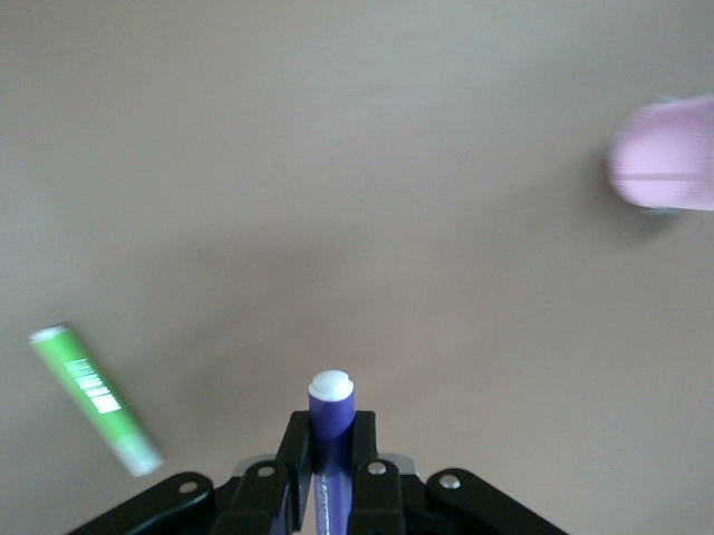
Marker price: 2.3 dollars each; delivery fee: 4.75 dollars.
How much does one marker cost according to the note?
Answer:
2.3 dollars
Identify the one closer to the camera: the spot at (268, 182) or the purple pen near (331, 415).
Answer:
The purple pen near (331, 415).
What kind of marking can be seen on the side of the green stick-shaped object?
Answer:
A white striped label
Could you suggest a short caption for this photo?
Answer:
Gripper above a plain surface
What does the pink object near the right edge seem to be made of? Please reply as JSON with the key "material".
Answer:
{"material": "plastic"}
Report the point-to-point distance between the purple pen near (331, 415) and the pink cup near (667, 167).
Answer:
Around 0.298 meters.
